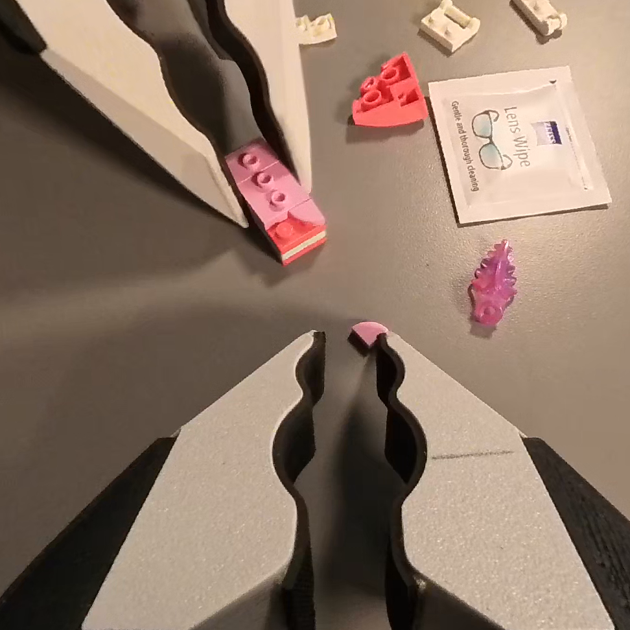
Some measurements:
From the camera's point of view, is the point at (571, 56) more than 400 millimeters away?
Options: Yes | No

No

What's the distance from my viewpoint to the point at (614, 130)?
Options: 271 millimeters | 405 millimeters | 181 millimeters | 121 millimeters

181 millimeters

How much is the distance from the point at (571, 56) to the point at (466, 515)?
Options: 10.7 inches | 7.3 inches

7.3 inches

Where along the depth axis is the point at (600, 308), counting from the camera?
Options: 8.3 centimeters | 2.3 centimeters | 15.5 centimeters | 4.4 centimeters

15.5 centimeters

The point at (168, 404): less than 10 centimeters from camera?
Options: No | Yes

No

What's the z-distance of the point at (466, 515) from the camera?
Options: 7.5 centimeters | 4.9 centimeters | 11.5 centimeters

7.5 centimeters

